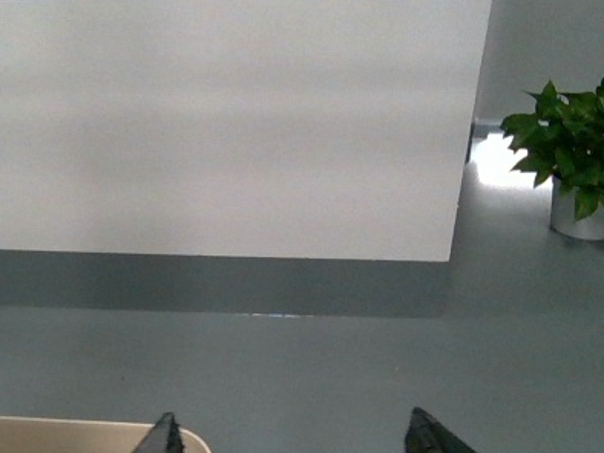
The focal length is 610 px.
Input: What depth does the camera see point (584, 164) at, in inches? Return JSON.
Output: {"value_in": 51.0}
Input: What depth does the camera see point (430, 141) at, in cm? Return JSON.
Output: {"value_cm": 93.4}
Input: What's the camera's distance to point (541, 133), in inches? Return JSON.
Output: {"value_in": 52.6}
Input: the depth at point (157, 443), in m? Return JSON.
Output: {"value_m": 0.083}
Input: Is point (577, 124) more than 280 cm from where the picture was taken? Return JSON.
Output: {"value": false}
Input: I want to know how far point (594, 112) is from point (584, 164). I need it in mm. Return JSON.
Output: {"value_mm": 115}
